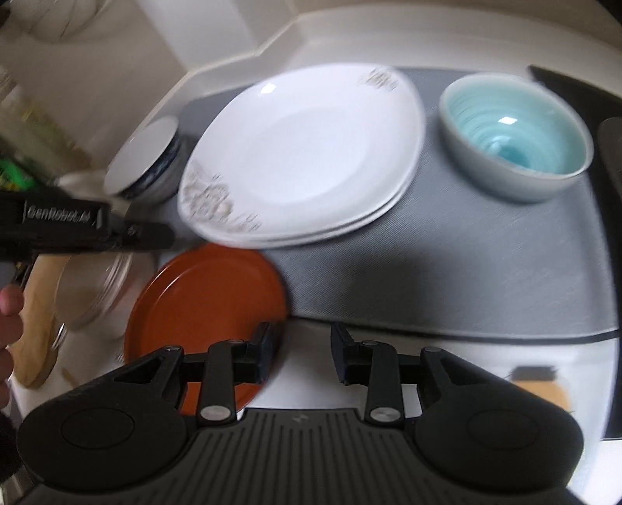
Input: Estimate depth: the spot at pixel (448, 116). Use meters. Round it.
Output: roughly 0.16 m
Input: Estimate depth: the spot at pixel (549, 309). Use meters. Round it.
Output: roughly 0.13 m
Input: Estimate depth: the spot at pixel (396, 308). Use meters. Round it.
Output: roughly 0.17 m
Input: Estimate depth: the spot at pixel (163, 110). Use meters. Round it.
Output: roughly 0.36 m
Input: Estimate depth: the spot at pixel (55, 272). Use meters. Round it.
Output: roughly 0.34 m
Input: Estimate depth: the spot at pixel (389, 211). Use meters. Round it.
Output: roughly 0.20 m
